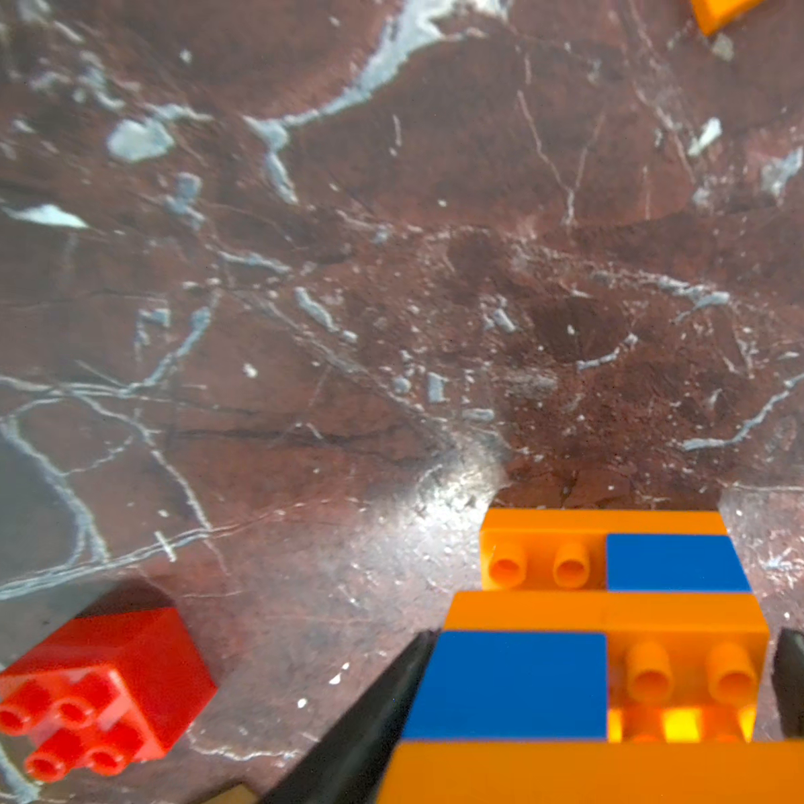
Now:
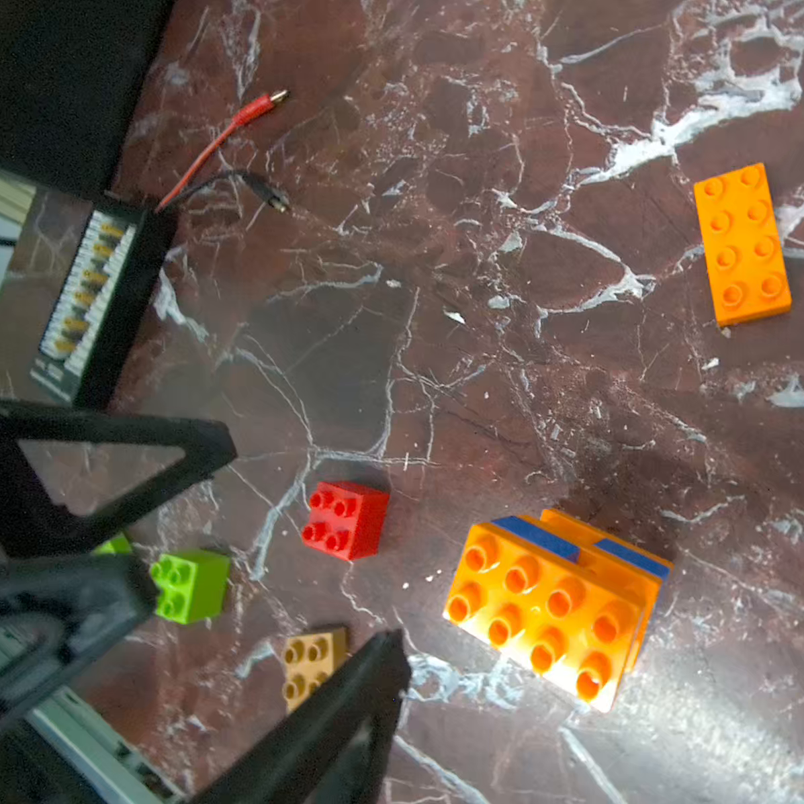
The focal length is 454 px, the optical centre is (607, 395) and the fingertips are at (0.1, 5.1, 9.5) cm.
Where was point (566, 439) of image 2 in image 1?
[464, 393]
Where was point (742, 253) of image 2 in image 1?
out of view
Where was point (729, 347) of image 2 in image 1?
[737, 83]
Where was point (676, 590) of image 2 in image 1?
[733, 540]
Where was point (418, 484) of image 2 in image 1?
[218, 571]
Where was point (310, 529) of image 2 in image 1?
[43, 762]
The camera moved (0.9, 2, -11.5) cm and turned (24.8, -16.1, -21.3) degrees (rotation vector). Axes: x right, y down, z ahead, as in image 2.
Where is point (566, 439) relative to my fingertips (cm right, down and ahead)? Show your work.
Same point in image 1: (464, 393)
Lens distortion: small
Corrected for the turn = (464, 393) rotated by (-24.8, 16.1, 21.3) degrees = (563, 562)
Disparity in y = 562 - 439 = 123 px
Pixels from centre = 562 - 395 = 167 px
Depth = (focal length * move down - pixels from centre * move ahead) / disparity = (454 * 2 - 167 * (-11.5)) / 123 = (908 - (-1920.5)) / 123 = 2828.5 / 123 = 23.0 cm
Right of the camera = (x - centre x) * depth / focal length = (566 - 607) * 23.0 / 454 = -2.1 cm
Down from the camera = (y - centre y) * depth / focal length = (439 - 395) * 23.0 / 454 = 2.2 cm
Offset = (right, down, depth) - fingertips = (-2.1, 2.2, 23.0) - (0.1, 5.1, 9.5) = (-2.2, -2.9, 13.5) cm
If I closed now, would that point be between the fingertips? no
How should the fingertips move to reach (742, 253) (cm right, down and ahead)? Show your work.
Same point in image 1: out of view, so can't triangulate
Depth: about 20.2 cm
Right of the camera: about 6.0 cm
Down from the camera: about -5.9 cm
Offset = (right, down, depth) - fingertips = (6.0, -5.9, 20.2) - (0.1, 5.1, 9.5) = (5.9, -11.0, 10.7) cm
If I closed now, would that point be between the fingertips? no
